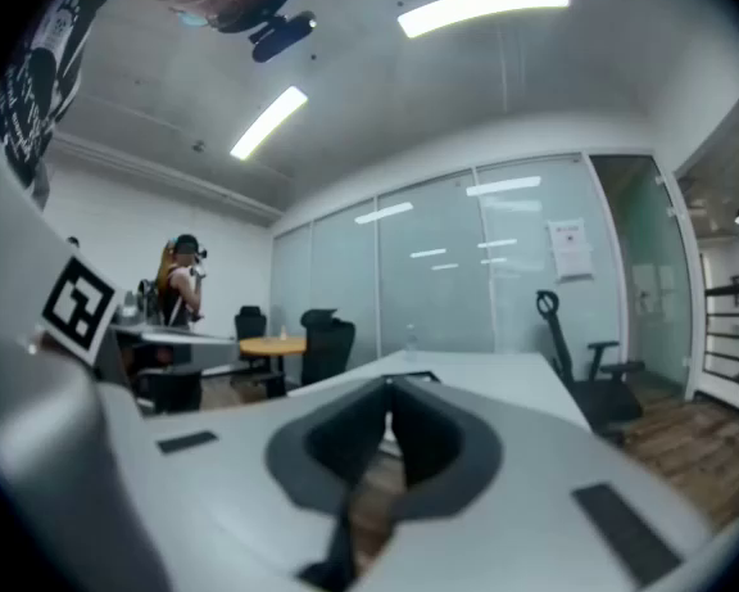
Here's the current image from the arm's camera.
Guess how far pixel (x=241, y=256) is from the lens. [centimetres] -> 299 cm.
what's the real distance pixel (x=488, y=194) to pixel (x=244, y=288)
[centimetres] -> That's roughly 364 cm.
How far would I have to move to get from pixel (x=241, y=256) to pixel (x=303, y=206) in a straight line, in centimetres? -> Close to 138 cm.
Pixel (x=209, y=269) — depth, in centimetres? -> The depth is 260 cm.
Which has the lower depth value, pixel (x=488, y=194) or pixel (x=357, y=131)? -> Pixel (x=488, y=194) is closer to the camera.
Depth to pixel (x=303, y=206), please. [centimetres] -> Its depth is about 284 cm.
